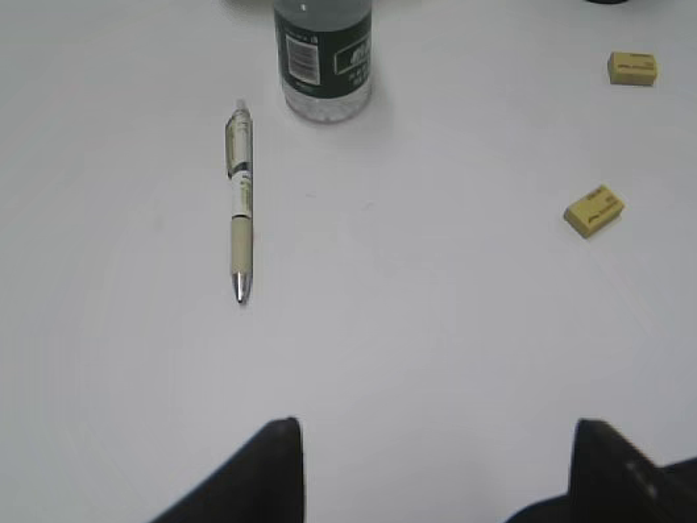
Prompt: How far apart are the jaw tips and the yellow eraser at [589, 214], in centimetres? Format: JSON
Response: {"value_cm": 31.7}

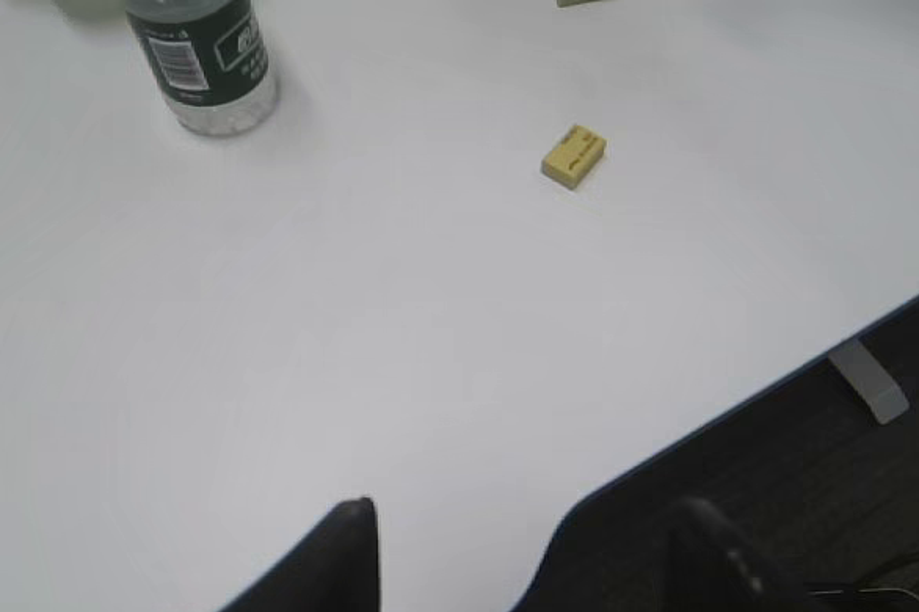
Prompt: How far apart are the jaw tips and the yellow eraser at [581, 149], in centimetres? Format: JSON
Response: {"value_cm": 31.7}

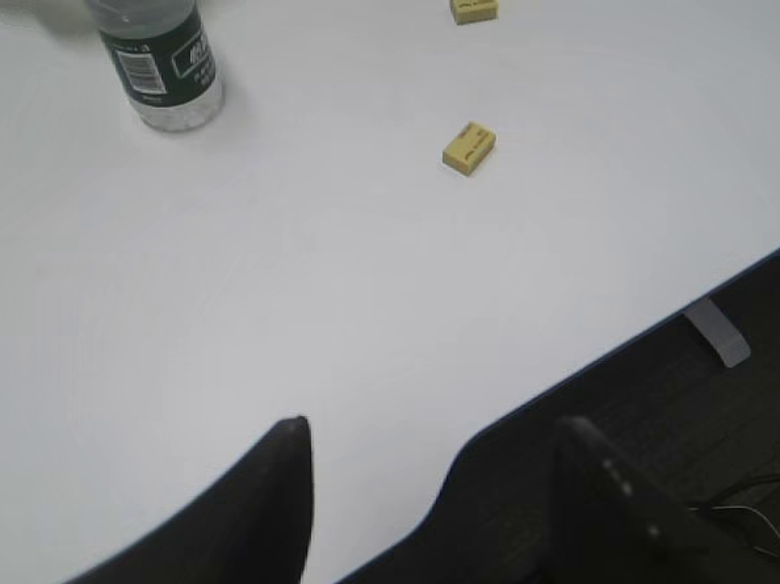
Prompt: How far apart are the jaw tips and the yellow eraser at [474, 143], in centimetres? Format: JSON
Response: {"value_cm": 31.6}

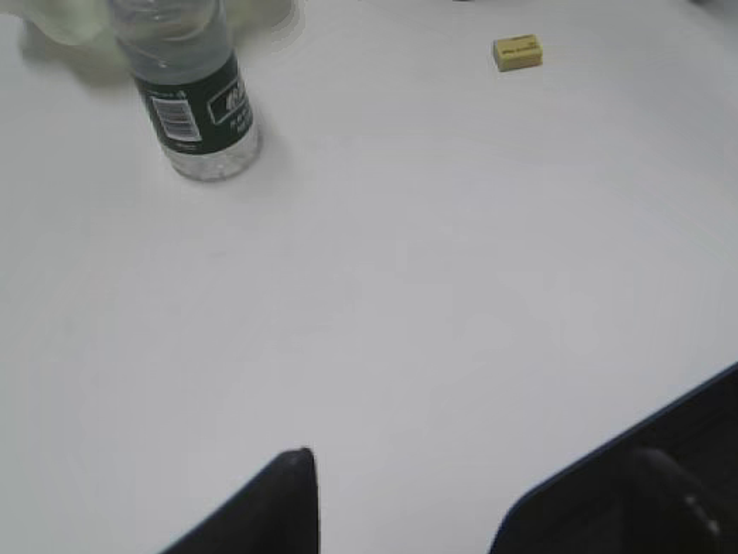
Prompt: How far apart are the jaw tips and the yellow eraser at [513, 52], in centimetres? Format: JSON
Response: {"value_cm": 43.6}

